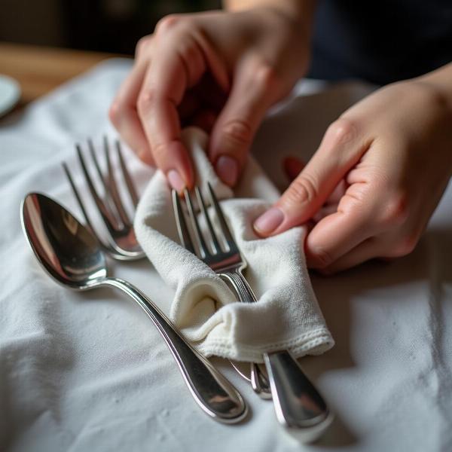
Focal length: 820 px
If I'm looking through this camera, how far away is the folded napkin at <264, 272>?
~48.7 centimetres
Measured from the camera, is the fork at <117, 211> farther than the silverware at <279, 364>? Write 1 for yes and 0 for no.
1
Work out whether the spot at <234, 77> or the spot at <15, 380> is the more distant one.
the spot at <234, 77>
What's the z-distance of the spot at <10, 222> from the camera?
~56.9 centimetres
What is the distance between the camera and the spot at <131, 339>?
~46.3 centimetres
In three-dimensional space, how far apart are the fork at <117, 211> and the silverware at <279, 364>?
~19.1 centimetres
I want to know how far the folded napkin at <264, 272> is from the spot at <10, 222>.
~19.4 centimetres
